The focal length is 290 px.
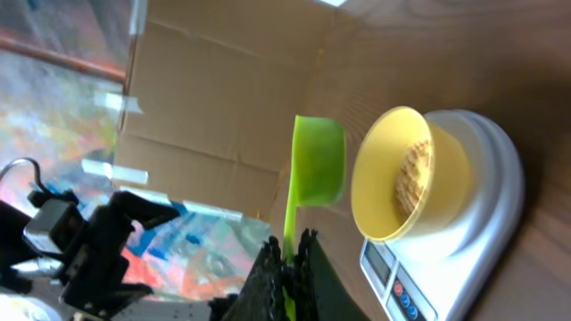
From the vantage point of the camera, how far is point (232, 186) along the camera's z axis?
1.095m

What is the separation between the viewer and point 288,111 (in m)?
1.028

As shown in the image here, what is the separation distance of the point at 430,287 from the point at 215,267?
3.550 ft

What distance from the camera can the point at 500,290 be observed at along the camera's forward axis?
0.214m

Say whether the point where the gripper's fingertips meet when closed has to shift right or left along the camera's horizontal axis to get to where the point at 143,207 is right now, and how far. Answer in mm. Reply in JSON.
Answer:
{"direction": "left", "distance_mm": 180}

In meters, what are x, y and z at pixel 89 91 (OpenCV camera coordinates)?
(-0.644, -0.225, 0.957)

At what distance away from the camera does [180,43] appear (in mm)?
930

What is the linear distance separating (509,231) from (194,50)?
3.119 ft

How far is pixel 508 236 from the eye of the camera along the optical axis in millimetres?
211

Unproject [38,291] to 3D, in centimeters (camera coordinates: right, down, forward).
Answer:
(-35.8, 19.4, 42.1)

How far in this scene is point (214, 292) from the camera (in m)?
1.227

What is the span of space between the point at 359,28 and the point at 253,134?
51.3 cm

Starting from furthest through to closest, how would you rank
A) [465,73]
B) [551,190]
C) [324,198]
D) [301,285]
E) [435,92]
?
[435,92], [465,73], [551,190], [324,198], [301,285]

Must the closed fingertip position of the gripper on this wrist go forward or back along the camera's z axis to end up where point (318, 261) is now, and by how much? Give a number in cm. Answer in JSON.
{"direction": "back", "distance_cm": 2.1}

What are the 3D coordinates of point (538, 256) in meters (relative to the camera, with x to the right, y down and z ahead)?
(0.175, 0.067, 0.196)

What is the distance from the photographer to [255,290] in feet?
0.221

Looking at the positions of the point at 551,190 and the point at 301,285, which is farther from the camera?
the point at 551,190

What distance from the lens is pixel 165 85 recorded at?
3.158 ft

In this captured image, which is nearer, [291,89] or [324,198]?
[324,198]

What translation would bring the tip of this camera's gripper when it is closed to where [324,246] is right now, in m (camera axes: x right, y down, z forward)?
(0.079, 0.131, 0.453)

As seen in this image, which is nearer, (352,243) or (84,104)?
(352,243)

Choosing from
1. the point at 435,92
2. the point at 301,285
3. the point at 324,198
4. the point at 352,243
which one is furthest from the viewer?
the point at 352,243

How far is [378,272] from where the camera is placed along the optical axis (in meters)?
0.335

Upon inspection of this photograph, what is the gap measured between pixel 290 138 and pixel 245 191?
264 millimetres

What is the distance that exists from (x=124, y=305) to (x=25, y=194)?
40.36 inches

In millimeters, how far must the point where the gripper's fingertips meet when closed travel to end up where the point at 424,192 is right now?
142

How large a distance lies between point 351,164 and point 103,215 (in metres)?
0.392
